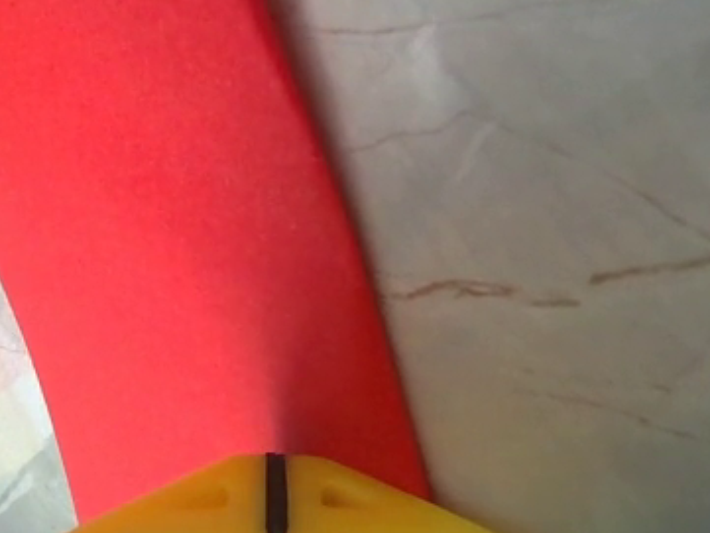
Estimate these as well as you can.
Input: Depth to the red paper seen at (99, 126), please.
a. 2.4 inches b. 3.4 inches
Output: b. 3.4 inches
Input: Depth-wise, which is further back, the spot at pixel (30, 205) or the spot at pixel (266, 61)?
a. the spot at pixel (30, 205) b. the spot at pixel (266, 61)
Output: a. the spot at pixel (30, 205)
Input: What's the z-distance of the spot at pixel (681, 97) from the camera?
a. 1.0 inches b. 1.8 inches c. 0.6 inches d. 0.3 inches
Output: b. 1.8 inches
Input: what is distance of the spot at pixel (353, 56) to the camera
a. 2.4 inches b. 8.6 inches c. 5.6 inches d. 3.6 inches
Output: a. 2.4 inches
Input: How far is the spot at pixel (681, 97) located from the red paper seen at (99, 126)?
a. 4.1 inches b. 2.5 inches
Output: b. 2.5 inches
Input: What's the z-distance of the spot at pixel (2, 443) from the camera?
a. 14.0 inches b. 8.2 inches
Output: b. 8.2 inches
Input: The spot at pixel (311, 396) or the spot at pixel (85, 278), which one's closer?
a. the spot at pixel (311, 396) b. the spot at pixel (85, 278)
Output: a. the spot at pixel (311, 396)
